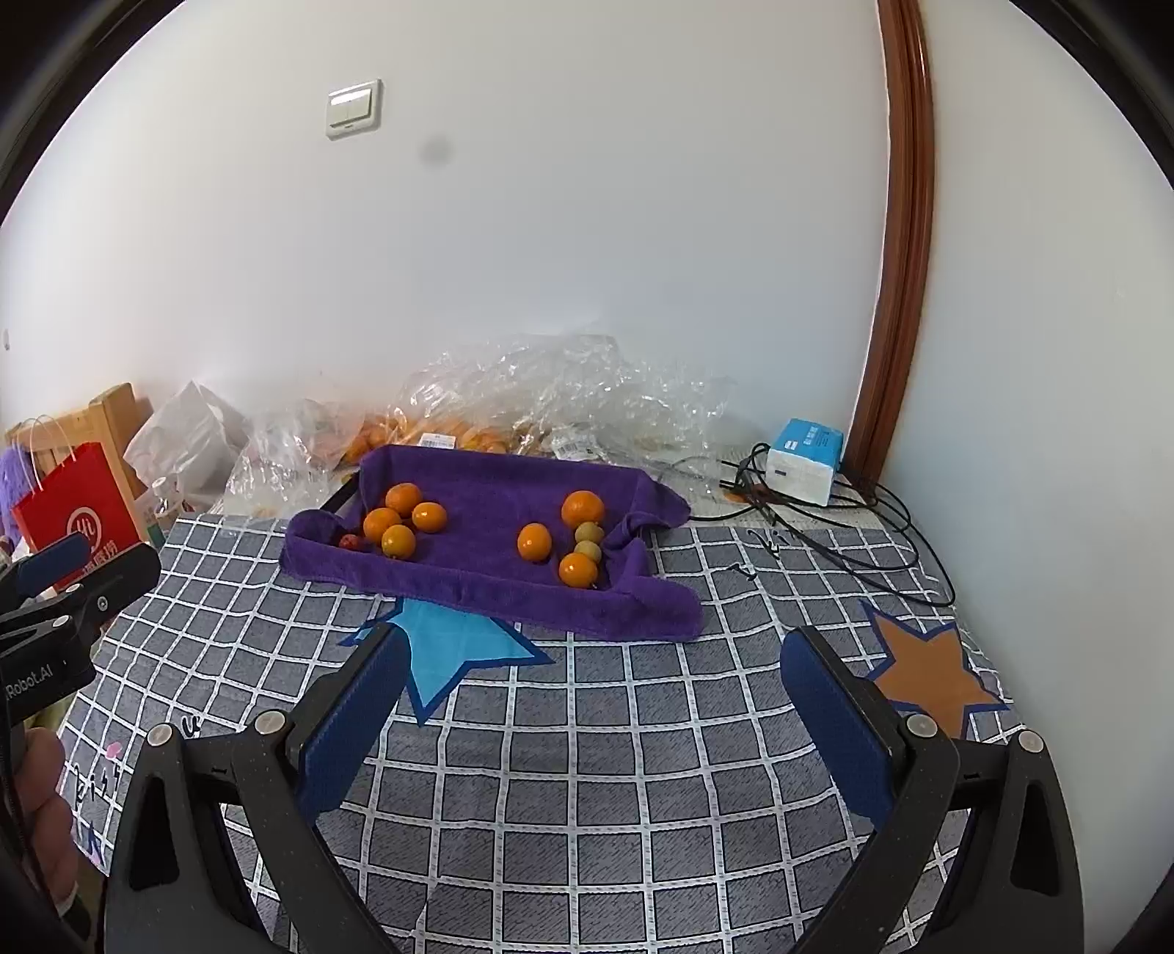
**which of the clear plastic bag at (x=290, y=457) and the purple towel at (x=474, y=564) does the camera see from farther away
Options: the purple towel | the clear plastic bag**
the clear plastic bag

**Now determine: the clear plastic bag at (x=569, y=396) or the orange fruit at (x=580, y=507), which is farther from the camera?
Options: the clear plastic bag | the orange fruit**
the clear plastic bag

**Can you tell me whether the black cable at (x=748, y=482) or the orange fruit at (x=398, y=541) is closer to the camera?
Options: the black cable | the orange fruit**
the orange fruit

